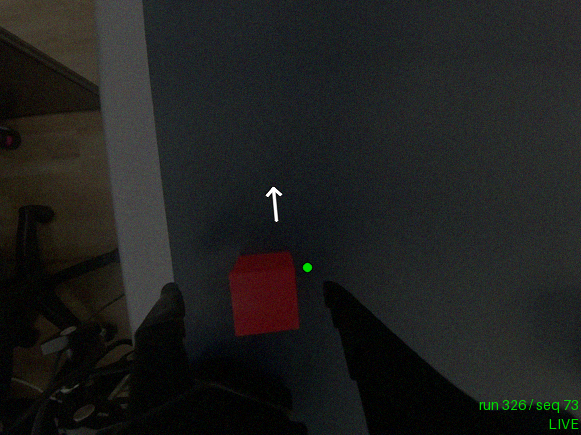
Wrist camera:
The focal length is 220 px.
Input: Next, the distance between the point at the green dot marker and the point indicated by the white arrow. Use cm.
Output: roughly 6.4 cm
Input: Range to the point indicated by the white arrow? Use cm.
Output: roughly 16.1 cm
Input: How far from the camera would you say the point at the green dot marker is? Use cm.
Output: roughly 16.8 cm
